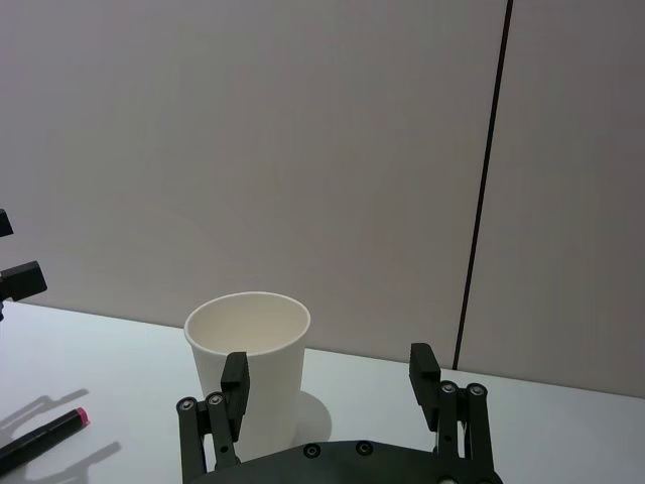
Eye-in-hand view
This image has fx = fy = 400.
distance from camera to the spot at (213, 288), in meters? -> 0.451m or so.
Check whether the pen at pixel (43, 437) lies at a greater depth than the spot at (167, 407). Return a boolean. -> False
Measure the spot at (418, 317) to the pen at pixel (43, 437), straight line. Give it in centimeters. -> I get 33.6cm.
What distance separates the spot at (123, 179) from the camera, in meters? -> Depth: 0.429m.
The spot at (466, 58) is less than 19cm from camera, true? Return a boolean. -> False
